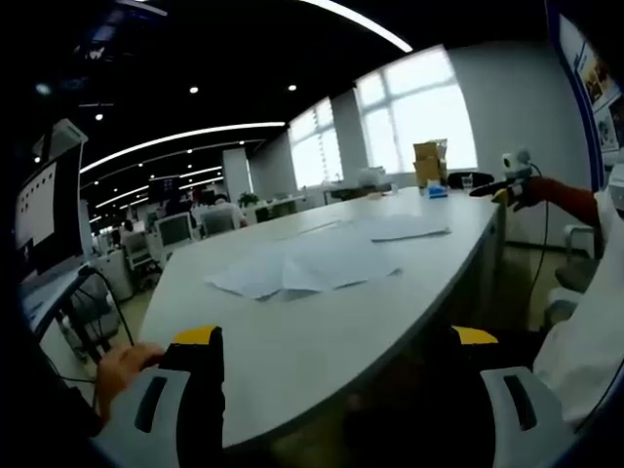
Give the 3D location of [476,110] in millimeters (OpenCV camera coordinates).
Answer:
(1737, -1472, 1646)

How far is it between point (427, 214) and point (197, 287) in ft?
2.542

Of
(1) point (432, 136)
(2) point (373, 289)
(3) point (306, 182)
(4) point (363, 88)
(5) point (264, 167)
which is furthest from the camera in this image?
(5) point (264, 167)

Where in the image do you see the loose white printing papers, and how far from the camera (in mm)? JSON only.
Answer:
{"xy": [302, 265], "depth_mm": 431}

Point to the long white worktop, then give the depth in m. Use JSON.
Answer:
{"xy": [292, 336], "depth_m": 0.215}

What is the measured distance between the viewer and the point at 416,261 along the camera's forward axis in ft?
1.157

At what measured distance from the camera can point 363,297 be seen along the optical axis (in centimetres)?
27.6

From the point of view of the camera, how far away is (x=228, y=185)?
17.417 ft

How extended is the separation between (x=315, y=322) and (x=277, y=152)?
592.8 centimetres

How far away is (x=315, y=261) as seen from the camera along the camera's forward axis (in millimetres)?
443

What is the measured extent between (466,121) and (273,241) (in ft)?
8.451

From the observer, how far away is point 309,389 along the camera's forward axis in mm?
140

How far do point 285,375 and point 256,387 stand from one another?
0.101 feet

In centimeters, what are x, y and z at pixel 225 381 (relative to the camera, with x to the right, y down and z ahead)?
(-10.5, 14.7, 14.5)

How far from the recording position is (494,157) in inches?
66.63

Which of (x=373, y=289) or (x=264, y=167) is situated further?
(x=264, y=167)

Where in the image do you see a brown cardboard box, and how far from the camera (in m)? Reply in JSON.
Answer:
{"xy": [430, 162], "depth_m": 1.585}

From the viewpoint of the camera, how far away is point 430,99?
2.054 meters

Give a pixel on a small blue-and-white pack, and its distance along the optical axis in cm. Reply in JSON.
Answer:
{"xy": [435, 190], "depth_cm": 110.8}

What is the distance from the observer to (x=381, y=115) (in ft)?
8.905

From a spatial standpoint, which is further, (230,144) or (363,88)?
(230,144)
